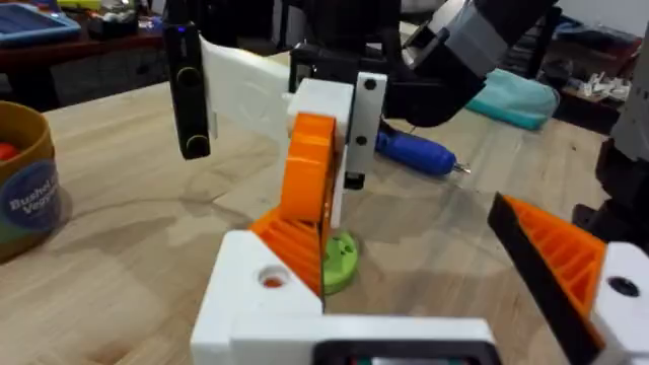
Give the range difference of the spot at pixel (169, 125) relative to the spot at pixel (230, 304). Report lengths in m. Digits only.
0.469
Camera-wise, the spot at pixel (382, 331) or the spot at pixel (280, 91), which is closer?
spot at pixel (382, 331)
What's the depth of the spot at pixel (173, 152) in this frame? Report lengths in m. Digits only.
0.505
Please identify which of the spot at pixel (272, 148) and the spot at pixel (73, 76) is nearest the camera.
spot at pixel (272, 148)
